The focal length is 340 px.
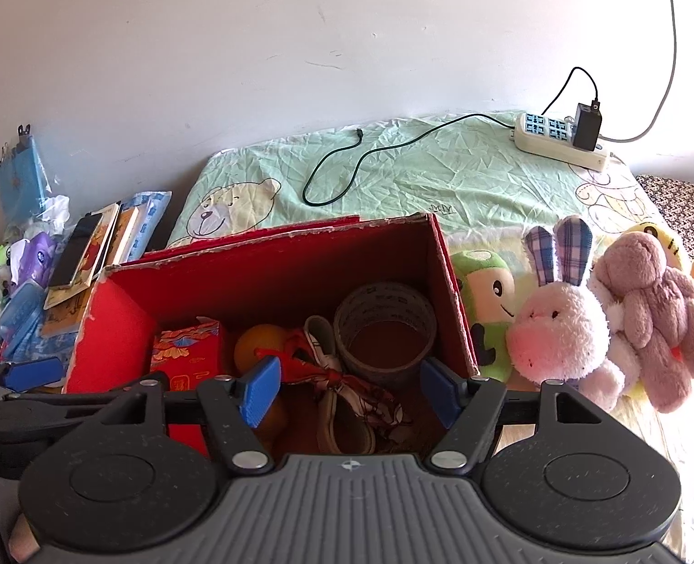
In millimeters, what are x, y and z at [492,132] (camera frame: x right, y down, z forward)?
(249, -256, 505)

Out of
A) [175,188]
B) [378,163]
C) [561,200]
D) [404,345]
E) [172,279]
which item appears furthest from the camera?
[175,188]

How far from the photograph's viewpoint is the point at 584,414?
65 mm

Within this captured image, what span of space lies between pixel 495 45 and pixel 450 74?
10.3 cm

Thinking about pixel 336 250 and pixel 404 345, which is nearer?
pixel 336 250

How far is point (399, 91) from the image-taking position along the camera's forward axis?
0.525 m

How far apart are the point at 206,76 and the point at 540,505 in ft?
2.161

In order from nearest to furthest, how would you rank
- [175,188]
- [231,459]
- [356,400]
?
1. [231,459]
2. [356,400]
3. [175,188]

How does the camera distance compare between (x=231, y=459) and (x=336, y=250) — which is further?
(x=336, y=250)

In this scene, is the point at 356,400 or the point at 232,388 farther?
the point at 356,400

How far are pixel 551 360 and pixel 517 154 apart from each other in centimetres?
39.8

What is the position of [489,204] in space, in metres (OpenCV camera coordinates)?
(0.183, -0.099, 0.403)

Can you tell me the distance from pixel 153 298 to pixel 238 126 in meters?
0.415

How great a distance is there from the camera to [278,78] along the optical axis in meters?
0.500

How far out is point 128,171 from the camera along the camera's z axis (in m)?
0.617

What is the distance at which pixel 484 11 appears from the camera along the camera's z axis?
38.9 cm

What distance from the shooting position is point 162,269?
258mm

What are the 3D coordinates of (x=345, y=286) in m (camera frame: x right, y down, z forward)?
(-0.001, 0.004, 0.288)

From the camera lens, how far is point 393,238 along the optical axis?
0.244m

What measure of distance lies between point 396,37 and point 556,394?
0.565 meters

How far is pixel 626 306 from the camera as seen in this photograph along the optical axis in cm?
20.3

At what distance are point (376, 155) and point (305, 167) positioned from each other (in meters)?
0.115

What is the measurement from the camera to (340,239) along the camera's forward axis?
24.5 cm
